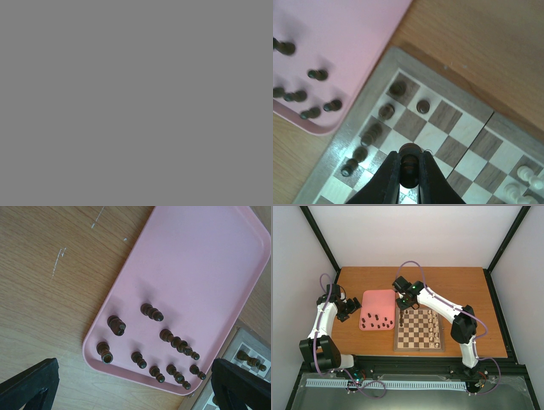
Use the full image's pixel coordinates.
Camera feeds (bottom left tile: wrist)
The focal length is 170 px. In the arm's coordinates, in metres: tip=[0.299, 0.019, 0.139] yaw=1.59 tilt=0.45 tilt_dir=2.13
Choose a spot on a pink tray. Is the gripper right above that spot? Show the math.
Pink tray: pixel (190, 265)
Spot straight below the gripper: (99, 319)
Gap right in the image: about 0.138 m
Gap up in the image: about 0.064 m
Image right, in the arm's axes = (cos(yaw), sin(yaw)) = (cos(1.59), sin(1.59)) = (-0.019, 1.000)
Image up, in the arm's axes = (-sin(yaw), cos(yaw)) = (-1.000, -0.019)
Move = gap right * image right + gap up * image up = 0.138 * (-0.019, 1.000) + 0.064 * (-1.000, -0.019) = (-0.067, 0.137) m
New position = tip + move = (0.299, 0.019) + (-0.067, 0.137) = (0.232, 0.156) m
Distance to move = sqrt((-0.067)^2 + 0.137^2) = 0.153 m
Lined up (within 0.02 m)? 0.153 >= 0.02, so no
